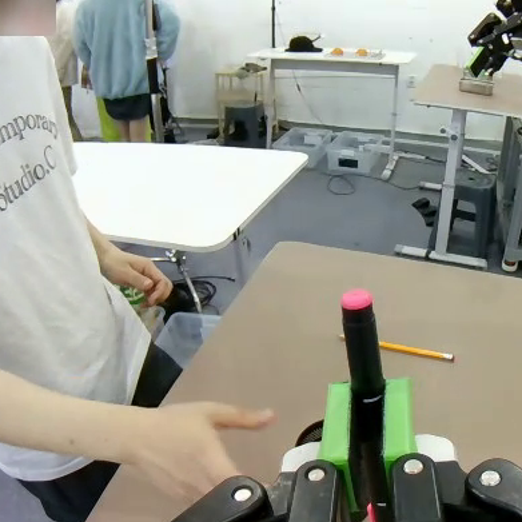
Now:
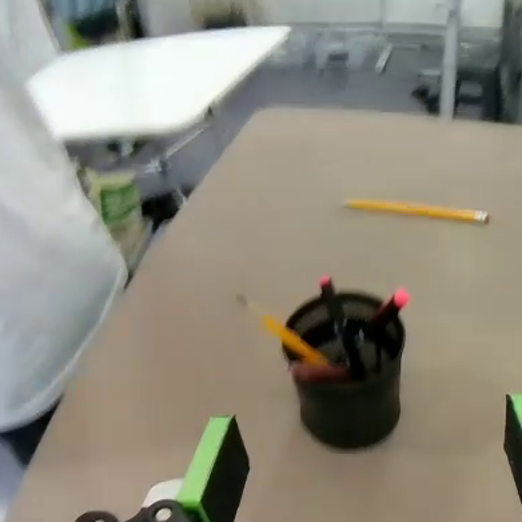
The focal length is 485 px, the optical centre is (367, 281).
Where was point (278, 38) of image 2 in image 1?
[297, 165]
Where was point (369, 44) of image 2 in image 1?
[378, 151]
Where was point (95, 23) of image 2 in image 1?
[126, 106]
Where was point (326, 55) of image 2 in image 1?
[337, 159]
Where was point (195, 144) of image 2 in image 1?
hidden
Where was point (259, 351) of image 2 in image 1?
[273, 450]
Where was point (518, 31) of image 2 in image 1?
[516, 152]
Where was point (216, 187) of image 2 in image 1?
[242, 312]
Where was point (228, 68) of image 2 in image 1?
[252, 193]
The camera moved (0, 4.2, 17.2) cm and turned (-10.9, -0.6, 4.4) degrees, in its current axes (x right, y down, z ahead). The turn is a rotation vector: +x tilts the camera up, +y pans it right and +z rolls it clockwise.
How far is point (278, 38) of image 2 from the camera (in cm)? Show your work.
Match in image 1: (297, 165)
Lens distortion: too large to triangulate
Depth by eye ≈ 109.1 cm
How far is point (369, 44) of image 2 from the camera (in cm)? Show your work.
Match in image 1: (378, 151)
Lens distortion: too large to triangulate
Depth by eye ≈ 341.6 cm
